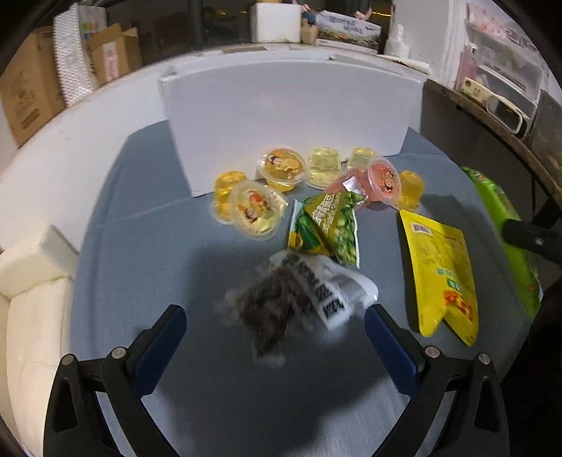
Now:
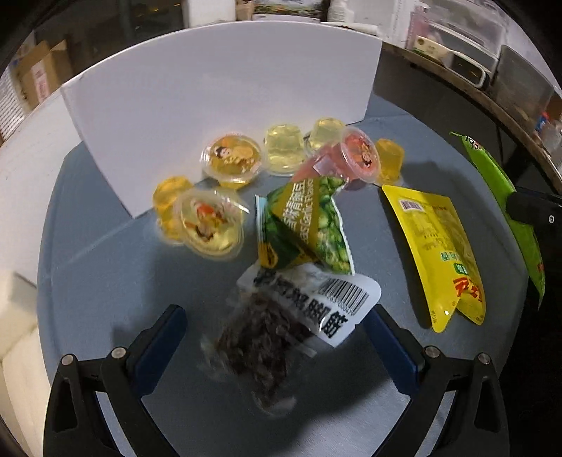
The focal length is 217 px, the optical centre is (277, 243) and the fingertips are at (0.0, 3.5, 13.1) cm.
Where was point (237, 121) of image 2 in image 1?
[289, 138]
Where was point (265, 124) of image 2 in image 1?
[312, 145]
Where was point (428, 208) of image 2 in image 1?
[437, 235]
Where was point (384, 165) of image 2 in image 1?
[405, 193]
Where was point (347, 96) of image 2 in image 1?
[384, 130]
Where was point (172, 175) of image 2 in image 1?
[233, 170]
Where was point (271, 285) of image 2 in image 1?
[294, 266]
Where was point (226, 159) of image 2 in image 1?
[277, 166]
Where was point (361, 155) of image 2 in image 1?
[384, 181]
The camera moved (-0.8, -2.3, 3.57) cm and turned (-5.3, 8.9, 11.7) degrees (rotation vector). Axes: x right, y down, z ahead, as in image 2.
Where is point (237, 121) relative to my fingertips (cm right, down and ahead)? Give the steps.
In image 1: (289, 138)
Lens distortion: too large to triangulate
Depth ~ 14.2 cm
Right of the camera ~ -3.0 cm
Down from the camera ~ -9.2 cm
Offset = (right, down, depth) - fingertips = (-3.0, -9.2, 14.2) - (0.0, 3.5, 13.1) = (-3.0, -12.7, 1.1) cm
Would closing now pinch that exact spot? no
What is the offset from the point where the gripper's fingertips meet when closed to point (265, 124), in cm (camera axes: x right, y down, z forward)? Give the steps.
In image 1: (312, 145)
Lens distortion: too large to triangulate
Depth ~ 15.9 cm
Right of the camera ~ -1.0 cm
Down from the camera ~ -9.8 cm
Offset = (right, down, depth) - fingertips = (-1.0, -9.8, 15.9) - (0.0, 3.5, 13.1) = (-1.0, -13.3, 2.8) cm
Would closing now pinch that exact spot? no
